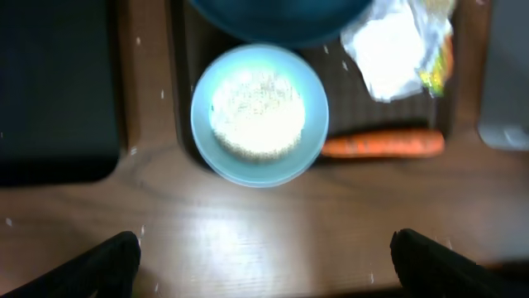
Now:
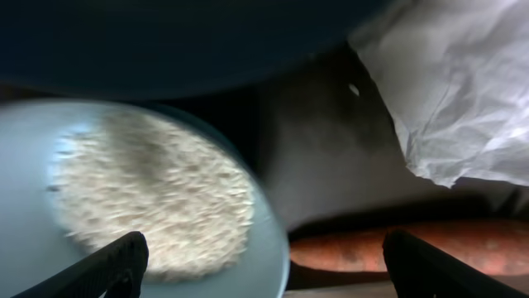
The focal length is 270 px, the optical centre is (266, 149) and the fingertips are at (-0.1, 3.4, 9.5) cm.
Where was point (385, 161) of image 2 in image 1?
[361, 101]
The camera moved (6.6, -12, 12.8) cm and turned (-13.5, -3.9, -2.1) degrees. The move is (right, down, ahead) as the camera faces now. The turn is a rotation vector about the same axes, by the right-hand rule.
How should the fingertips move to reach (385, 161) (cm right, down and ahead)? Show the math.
Match in image 1: (361, 101)
Lens distortion: small
Without the rotation = (361, 101) rotated by (13.5, 3.9, 2.1) degrees = (393, 33)
Parallax in y = 33 - 161 = -128 px
Pixels from centre = 33 - 149 = -116 px
Depth = (focal length * move down - pixels from centre * move ahead) / parallax = (270 * (-12) - (-116) * 12.8) / (-128) = (-3240 - (-1484.8)) / (-128) = -1755.2 / (-128) = 13.7 cm
Right of the camera = (x - centre x) * depth / focal length = (385 - 266) * 13.7 / 270 = 6.0 cm
Down from the camera = (y - centre y) * depth / focal length = (161 - 149) * 13.7 / 270 = 0.6 cm
Offset = (right, down, depth) - fingertips = (6.0, 0.6, 13.7) - (-0.1, 3.4, 9.5) = (6.1, -2.8, 4.2) cm
Between the fingers? no
